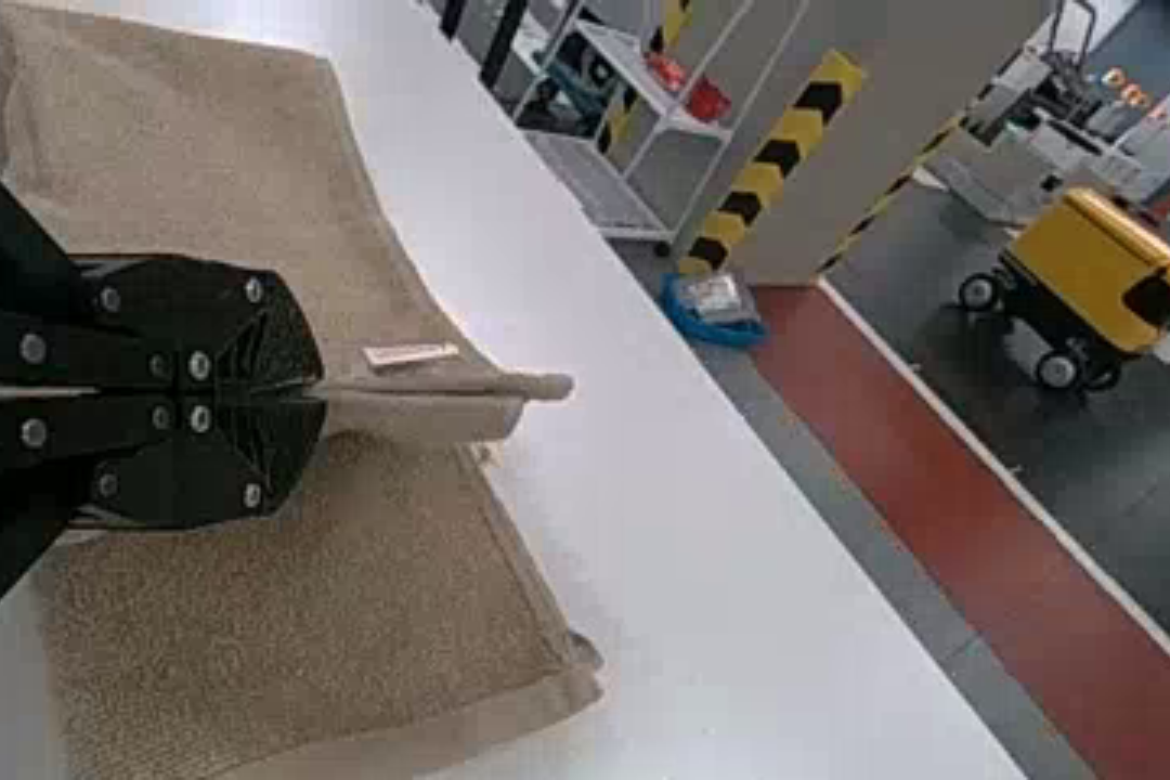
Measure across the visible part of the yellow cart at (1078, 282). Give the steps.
Physical span ≈ 73.5 cm
Edges: (1031, 228), (1140, 353)
Span in the image = √((1140 - 1031)² + (353 - 228)²) = 166 px
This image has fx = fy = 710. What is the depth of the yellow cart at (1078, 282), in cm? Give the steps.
Depth = focal length × physical span / span in the image = 710 × 73.5 / 166 = 314.4 cm
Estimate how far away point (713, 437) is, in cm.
42.7
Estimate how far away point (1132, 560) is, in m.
2.467
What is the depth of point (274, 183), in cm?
38.9
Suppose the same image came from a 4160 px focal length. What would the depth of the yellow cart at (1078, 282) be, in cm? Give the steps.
Depth = focal length × physical span / span in the image = 4160 × 73.5 / 166 = 1841.9 cm
